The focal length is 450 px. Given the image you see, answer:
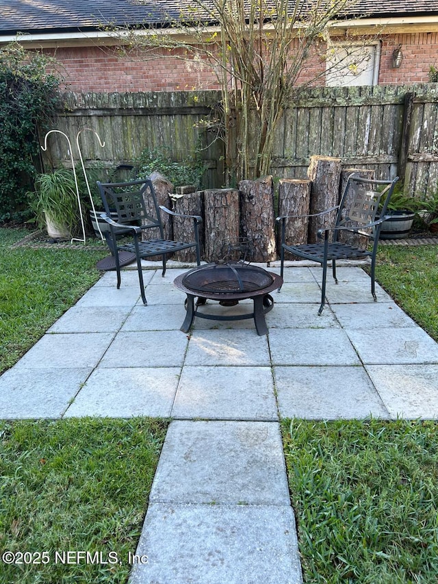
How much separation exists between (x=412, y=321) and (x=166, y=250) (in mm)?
2135

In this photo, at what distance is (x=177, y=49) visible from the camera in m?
8.65

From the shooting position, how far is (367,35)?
335 inches

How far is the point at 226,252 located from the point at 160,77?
5.74 m

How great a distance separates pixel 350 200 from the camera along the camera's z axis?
4918 mm

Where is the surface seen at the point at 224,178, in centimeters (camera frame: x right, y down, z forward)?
(8, -165, 653)

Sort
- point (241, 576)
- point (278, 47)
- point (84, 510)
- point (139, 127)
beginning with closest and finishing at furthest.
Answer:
1. point (241, 576)
2. point (84, 510)
3. point (278, 47)
4. point (139, 127)

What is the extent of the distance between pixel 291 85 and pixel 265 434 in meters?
4.89

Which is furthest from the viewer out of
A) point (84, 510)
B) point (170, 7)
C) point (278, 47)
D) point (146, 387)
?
point (170, 7)

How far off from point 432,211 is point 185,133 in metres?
3.57

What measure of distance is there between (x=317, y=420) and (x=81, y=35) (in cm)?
898

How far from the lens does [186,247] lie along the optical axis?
4.16 m

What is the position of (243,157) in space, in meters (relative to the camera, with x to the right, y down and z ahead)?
(0.33, -1.76, 5.89)

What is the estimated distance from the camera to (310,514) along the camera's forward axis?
69.0 inches

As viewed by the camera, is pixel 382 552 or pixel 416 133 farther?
pixel 416 133

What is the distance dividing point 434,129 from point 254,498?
5.90m

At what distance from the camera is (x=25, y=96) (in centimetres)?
623

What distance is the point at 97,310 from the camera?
3.93 metres

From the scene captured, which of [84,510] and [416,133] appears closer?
[84,510]

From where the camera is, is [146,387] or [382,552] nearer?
[382,552]

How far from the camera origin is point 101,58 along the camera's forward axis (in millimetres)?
9039

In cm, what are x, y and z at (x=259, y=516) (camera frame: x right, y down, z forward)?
(16, 87, 175)

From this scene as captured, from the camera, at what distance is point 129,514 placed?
1.78m
